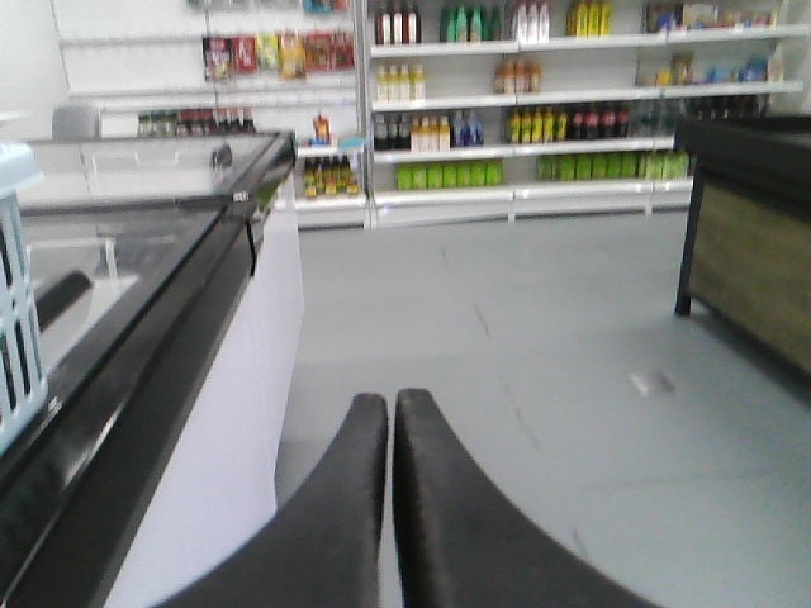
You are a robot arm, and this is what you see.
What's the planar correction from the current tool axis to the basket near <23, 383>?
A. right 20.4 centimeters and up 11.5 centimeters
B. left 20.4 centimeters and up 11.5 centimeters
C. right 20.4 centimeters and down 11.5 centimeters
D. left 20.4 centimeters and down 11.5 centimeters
D. left 20.4 centimeters and down 11.5 centimeters
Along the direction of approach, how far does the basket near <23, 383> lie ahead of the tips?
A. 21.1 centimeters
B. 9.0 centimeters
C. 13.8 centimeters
A. 21.1 centimeters
